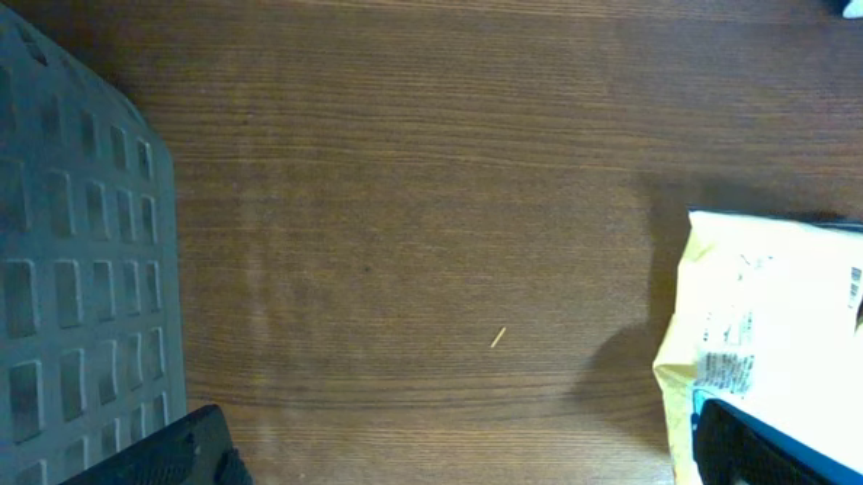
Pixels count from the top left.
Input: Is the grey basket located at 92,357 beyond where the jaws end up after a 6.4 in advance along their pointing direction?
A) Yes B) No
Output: B
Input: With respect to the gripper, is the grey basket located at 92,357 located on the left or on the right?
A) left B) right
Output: A
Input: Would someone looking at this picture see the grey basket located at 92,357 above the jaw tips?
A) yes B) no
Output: A
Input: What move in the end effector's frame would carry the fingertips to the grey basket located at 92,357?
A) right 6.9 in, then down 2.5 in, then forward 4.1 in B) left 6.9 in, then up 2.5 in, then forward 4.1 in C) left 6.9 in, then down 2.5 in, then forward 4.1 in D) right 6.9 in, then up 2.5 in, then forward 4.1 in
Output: C
